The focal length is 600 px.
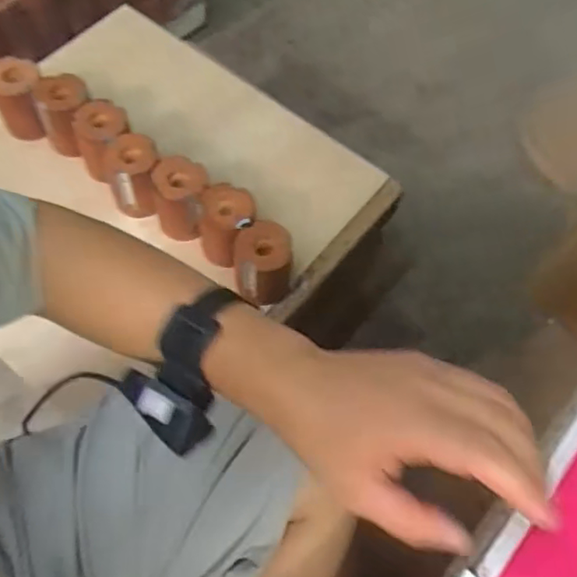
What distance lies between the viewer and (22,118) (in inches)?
34.89

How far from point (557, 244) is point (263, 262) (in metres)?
0.83

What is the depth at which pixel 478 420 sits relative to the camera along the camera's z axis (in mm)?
309

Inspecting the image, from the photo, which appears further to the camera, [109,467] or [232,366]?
[109,467]

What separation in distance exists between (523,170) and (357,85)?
48.3 cm

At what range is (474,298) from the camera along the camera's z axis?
1.42m

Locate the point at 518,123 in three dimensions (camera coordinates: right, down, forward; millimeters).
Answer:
(578, -416, 1527)

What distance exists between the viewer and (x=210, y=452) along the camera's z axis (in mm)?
524

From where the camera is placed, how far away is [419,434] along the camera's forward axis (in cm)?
30.3

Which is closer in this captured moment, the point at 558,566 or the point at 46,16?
the point at 558,566

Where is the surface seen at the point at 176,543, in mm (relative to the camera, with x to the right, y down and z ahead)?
(-100, 227, 528)

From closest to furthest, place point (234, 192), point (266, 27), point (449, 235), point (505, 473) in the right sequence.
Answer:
point (505, 473) < point (234, 192) < point (449, 235) < point (266, 27)

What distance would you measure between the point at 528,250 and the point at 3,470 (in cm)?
117.3

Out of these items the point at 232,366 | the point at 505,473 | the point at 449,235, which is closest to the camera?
the point at 505,473

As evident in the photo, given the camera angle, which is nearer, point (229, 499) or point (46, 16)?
point (229, 499)

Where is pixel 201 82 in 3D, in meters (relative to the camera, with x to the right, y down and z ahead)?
(-0.145, -0.342, 0.997)

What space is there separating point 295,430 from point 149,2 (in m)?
1.33

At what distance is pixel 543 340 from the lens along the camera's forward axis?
1328mm

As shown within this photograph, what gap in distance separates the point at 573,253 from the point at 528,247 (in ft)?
0.31

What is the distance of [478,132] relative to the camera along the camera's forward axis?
5.031 feet

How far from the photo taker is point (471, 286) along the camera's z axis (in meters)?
1.42

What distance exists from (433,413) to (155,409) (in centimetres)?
17.8

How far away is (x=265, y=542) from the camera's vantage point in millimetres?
530
